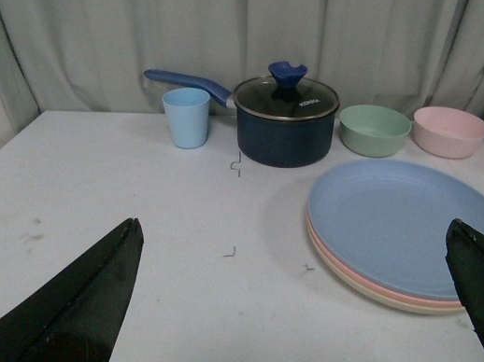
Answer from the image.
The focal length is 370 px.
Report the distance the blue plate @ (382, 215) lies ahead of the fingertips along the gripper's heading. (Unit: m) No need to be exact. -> 0.29
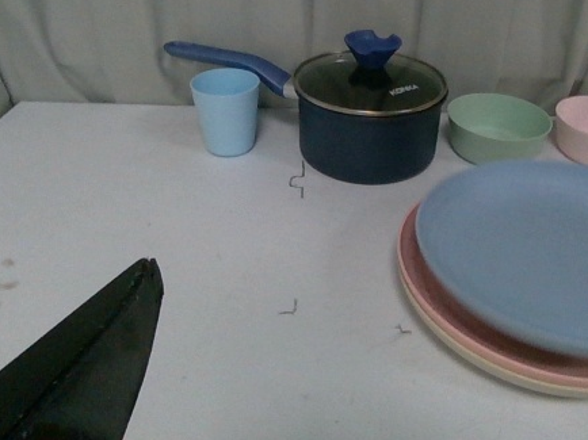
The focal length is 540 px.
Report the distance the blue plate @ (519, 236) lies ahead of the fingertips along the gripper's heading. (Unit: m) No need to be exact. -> 0.28
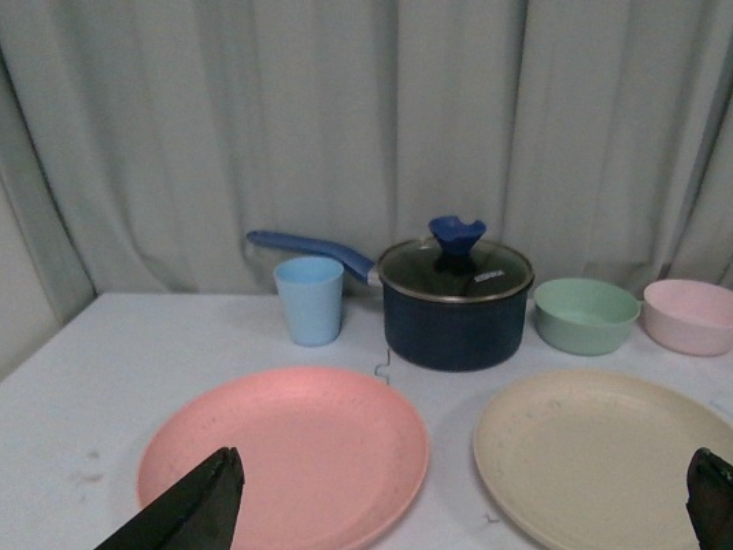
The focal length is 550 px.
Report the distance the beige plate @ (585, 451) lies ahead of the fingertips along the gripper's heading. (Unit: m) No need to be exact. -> 0.28
